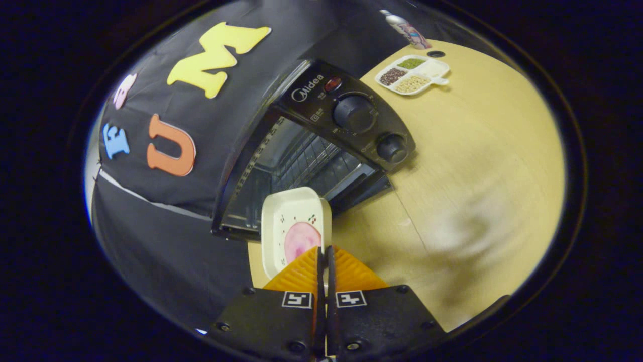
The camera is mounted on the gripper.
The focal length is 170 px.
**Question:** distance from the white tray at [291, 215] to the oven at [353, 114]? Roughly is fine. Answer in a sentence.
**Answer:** As the crow flies, the white tray at [291, 215] to the oven at [353, 114] is 6 inches.

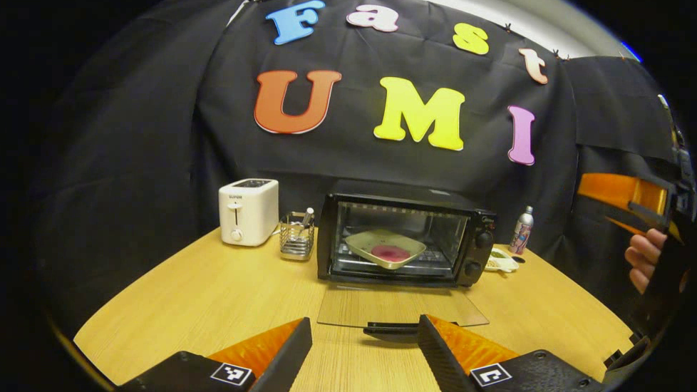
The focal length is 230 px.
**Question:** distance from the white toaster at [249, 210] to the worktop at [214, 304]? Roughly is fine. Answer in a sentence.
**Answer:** As the crow flies, the white toaster at [249, 210] to the worktop at [214, 304] is 10 inches.

